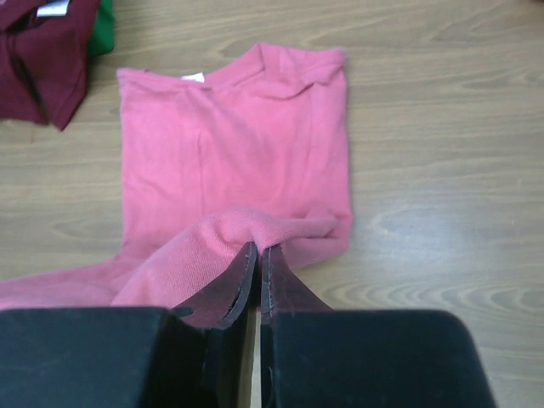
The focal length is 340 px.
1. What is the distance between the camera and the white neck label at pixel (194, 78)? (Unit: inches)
16.0 in
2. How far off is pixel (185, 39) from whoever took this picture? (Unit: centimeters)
42.1 cm
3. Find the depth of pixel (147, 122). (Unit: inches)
16.0 in
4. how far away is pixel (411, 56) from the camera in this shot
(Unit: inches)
14.1 in
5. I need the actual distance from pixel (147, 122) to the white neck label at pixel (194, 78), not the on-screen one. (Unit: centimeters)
7.8 cm
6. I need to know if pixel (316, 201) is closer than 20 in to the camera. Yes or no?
yes
